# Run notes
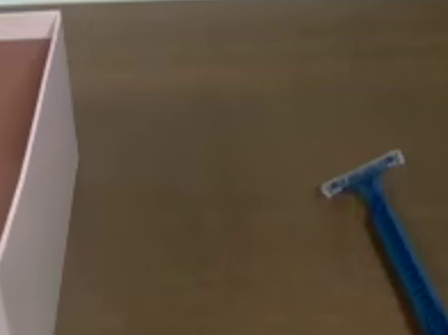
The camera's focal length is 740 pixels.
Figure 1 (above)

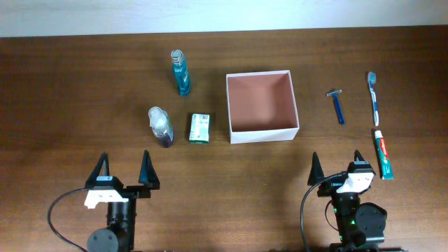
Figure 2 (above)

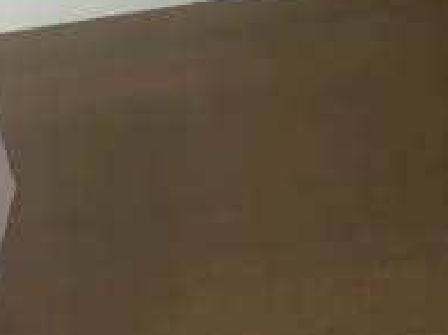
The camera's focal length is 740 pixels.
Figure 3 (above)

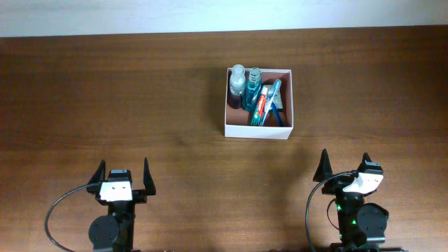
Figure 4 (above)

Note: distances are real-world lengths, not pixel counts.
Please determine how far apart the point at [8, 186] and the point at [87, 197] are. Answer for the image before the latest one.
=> 4.6 cm
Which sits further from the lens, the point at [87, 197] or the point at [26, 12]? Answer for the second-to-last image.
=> the point at [26, 12]
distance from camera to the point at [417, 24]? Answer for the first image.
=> 57.5 cm
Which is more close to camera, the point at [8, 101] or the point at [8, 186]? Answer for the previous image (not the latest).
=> the point at [8, 186]
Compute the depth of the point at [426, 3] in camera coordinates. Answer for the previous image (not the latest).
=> 58.2 cm
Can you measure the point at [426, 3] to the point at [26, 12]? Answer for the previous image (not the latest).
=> 32.6 cm
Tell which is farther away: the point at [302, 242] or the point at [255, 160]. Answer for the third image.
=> the point at [255, 160]
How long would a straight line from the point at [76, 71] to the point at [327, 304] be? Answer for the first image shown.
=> 26.2 cm
